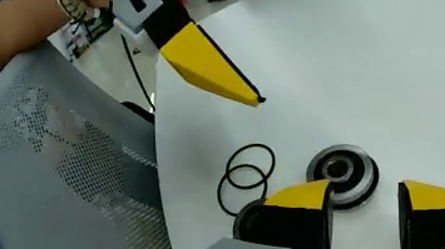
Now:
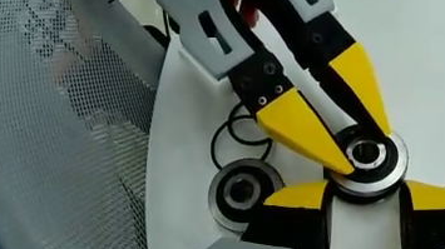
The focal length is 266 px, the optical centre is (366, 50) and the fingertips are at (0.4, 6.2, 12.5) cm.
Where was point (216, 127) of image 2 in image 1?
[217, 180]
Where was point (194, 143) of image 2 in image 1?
[202, 196]
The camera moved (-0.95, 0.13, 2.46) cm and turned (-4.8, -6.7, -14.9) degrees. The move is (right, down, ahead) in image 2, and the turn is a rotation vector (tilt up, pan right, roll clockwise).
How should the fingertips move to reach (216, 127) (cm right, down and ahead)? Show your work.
Match in image 1: (217, 180)
Lens distortion: too large to triangulate
Depth: about 15.6 cm
Right of the camera: about -10.3 cm
Down from the camera: about 5.3 cm
From the fingertips = (right, down, depth) - fingertips = (-10.3, 5.3, 15.6) - (0.4, 6.2, 12.5) = (-10.7, -0.9, 3.1) cm
Between the fingers? no
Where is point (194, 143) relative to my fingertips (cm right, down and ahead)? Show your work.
Match in image 1: (202, 196)
Lens distortion: too large to triangulate
Depth: about 14.3 cm
Right of the camera: about -11.5 cm
Down from the camera: about 6.2 cm
From the fingertips = (right, down, depth) - fingertips = (-11.5, 6.2, 14.3) - (0.4, 6.2, 12.5) = (-11.9, 0.0, 1.8) cm
Between the fingers? no
